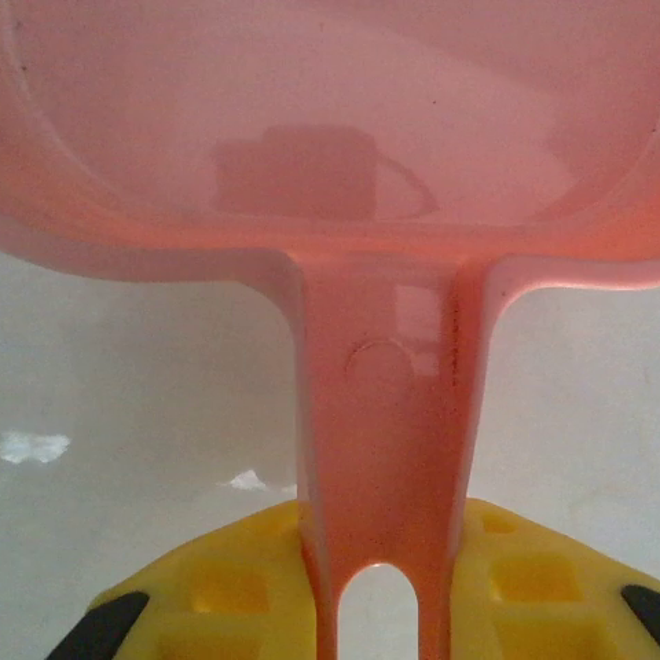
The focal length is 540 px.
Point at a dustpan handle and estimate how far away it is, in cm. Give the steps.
Position in the image: (392, 329)
Endpoints: (299, 457), (470, 457)
Size in the image = 470 - 299 = 171 px
True size ≈ 2.3 cm
Distance = focal length * true size / size in the image = 540 * 2.3 / 171 = 7.3 cm
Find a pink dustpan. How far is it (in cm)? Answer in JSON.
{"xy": [395, 165], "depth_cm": 10.4}
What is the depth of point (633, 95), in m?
0.10
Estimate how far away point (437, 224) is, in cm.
10.4
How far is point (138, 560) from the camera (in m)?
0.11
